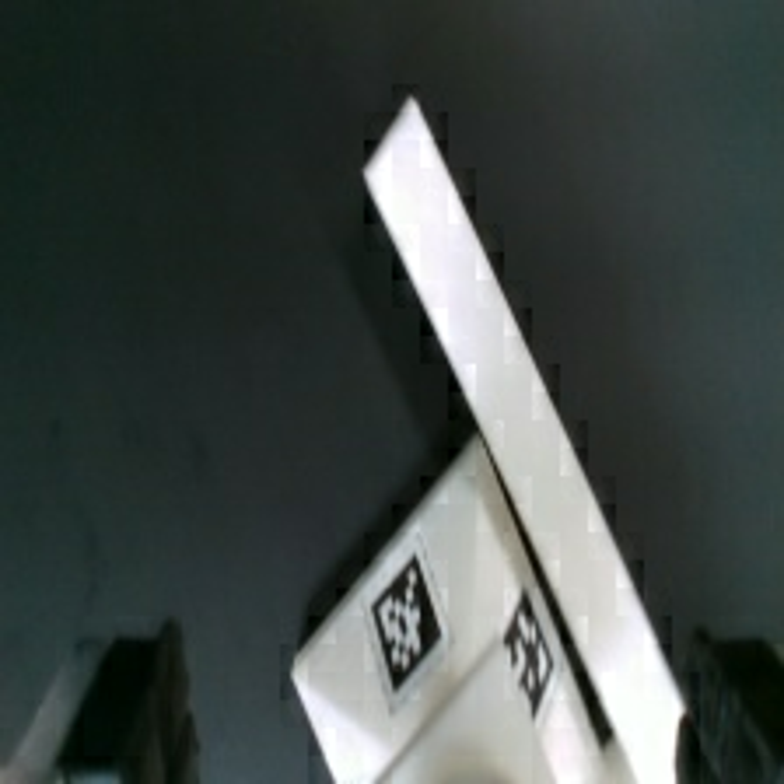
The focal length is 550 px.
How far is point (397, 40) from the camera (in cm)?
20.1
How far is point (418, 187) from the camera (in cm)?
17.4
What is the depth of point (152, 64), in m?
0.200
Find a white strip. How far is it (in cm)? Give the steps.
Location: (418, 201)
Edge pixels: (500, 459), (560, 432)
Span in pixels = sqrt((560 - 500)^2 + (459 - 432)^2) = 66 px
True span: about 2.0 cm
Depth = focal length * true span / span in pixels = 550 * 2.0 / 66 = 16.7 cm
